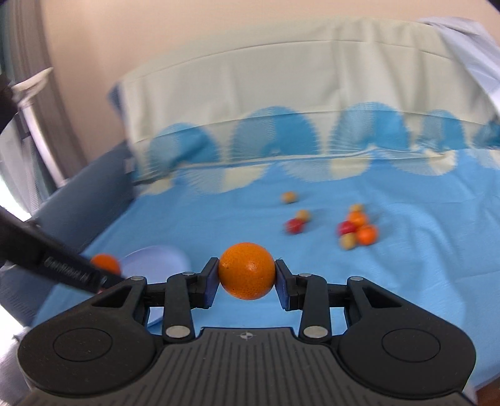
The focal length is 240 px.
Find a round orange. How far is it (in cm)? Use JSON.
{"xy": [247, 270], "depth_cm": 12.0}
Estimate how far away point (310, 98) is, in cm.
59.5
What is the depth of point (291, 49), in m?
0.538
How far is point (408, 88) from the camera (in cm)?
50.2
